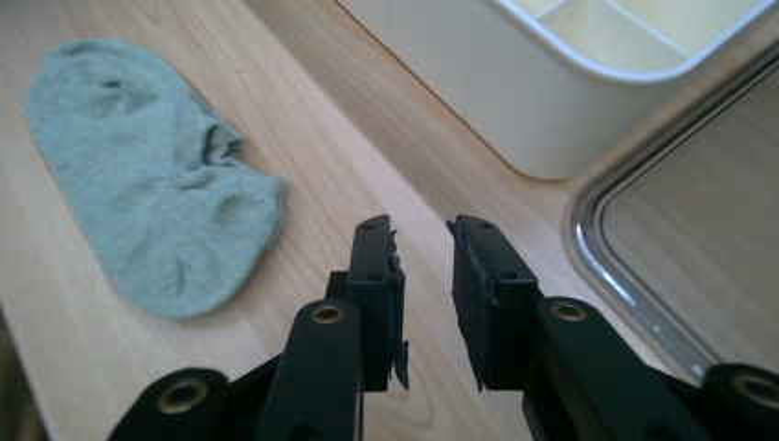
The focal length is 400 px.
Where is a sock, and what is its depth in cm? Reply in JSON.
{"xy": [151, 173], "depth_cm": 19.1}
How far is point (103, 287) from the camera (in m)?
0.174
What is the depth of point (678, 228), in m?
0.182
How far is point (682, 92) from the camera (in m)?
0.211
